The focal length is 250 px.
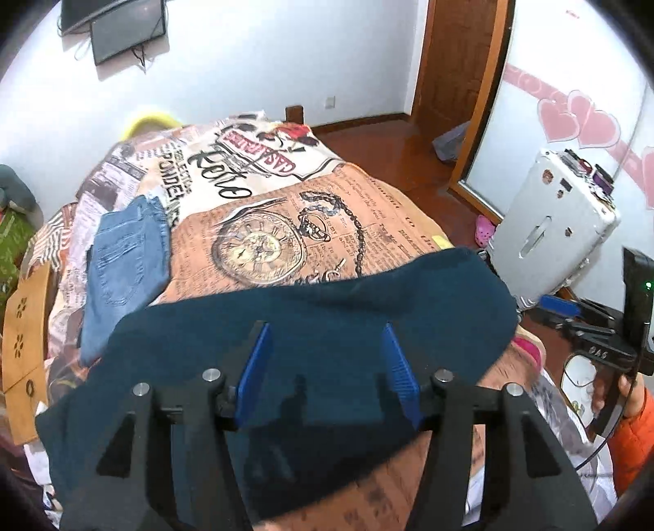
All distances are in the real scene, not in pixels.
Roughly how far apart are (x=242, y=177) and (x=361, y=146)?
1.410 m

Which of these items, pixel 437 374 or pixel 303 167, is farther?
pixel 303 167

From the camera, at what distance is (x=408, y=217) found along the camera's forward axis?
1.332ft

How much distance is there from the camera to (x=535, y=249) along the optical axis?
2.245 ft

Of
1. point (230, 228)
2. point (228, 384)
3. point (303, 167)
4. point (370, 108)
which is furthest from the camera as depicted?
point (370, 108)

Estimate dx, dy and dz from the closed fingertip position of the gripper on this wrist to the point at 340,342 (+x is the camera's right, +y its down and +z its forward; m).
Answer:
(0.011, 0.036, 0.087)

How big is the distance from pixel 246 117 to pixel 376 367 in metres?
0.896

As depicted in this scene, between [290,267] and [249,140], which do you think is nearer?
[290,267]

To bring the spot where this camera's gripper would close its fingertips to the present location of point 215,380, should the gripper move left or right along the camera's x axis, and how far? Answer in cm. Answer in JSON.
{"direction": "left", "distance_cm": 3.7}

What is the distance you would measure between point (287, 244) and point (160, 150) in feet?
1.653

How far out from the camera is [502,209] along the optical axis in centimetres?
109.4

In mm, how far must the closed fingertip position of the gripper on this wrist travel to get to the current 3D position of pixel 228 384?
69

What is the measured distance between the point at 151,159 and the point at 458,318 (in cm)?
73.5

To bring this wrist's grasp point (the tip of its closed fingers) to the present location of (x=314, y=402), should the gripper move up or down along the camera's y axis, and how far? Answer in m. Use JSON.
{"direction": "down", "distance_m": 0.073}

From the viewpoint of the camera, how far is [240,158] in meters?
0.504

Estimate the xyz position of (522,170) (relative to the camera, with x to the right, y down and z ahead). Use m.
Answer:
(0.939, -0.452, 0.875)

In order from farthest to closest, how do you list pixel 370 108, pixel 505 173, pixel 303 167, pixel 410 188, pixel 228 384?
pixel 370 108, pixel 410 188, pixel 505 173, pixel 303 167, pixel 228 384

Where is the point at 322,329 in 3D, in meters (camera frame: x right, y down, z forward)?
(-0.005, 0.061, 0.225)

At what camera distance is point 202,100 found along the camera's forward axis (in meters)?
1.068

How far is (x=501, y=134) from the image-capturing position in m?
0.882

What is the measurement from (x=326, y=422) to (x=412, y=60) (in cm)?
243.8

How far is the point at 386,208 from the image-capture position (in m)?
0.408

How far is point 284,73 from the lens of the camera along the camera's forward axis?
1.218m

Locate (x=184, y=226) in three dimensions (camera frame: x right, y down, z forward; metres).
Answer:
(-0.240, -0.062, 0.367)

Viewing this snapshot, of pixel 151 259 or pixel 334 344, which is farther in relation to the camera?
pixel 151 259

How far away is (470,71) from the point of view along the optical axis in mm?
1176

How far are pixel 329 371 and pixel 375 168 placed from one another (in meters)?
1.464
